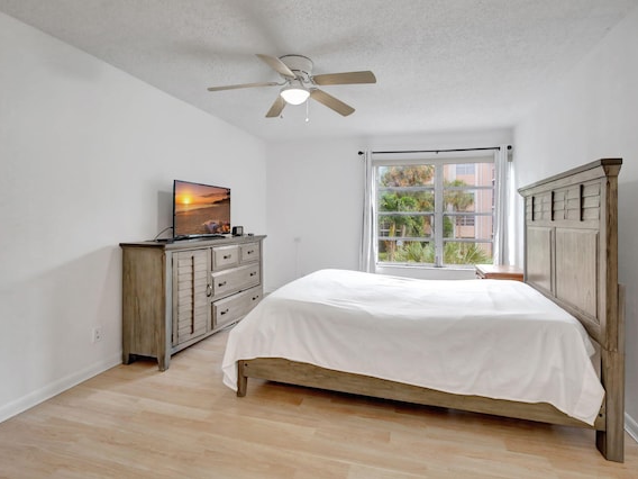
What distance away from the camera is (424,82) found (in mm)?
3016

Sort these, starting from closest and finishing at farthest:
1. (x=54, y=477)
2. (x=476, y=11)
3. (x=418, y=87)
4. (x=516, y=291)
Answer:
(x=54, y=477)
(x=476, y=11)
(x=516, y=291)
(x=418, y=87)

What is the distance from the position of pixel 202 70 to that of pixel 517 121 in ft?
12.1

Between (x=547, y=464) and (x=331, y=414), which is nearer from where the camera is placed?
(x=547, y=464)

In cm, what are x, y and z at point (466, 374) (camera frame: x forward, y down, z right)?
(188, 77, 84)

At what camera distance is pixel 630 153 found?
1.92m

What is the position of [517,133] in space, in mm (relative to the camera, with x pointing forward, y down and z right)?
(4225, -1357, 2539)

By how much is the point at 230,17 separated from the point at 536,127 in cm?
323

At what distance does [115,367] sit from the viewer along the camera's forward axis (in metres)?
2.89

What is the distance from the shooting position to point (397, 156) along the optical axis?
4.90m

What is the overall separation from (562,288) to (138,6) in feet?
10.4

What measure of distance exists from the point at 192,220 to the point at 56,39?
1.72m

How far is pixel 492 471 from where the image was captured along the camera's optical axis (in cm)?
163

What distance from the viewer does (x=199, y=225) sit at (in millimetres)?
3632

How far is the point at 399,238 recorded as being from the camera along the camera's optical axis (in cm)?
504

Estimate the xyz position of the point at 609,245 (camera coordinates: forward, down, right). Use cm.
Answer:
(158, 3, 141)

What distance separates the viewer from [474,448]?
1.80 metres

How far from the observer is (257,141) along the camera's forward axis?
524 centimetres

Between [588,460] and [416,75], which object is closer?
[588,460]

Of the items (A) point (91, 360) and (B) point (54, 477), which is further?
(A) point (91, 360)

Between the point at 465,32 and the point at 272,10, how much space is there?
4.15 ft

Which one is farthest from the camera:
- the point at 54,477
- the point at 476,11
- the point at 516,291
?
the point at 516,291

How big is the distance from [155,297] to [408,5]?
9.10ft
